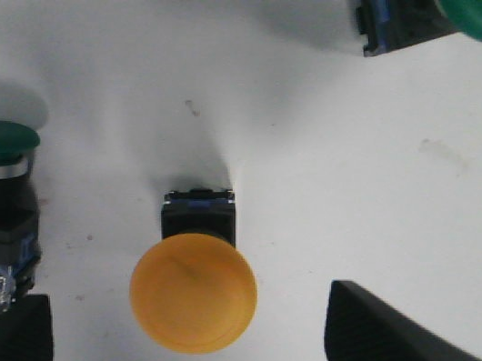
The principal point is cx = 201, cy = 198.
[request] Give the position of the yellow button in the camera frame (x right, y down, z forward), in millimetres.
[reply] [-2, 27, 130]
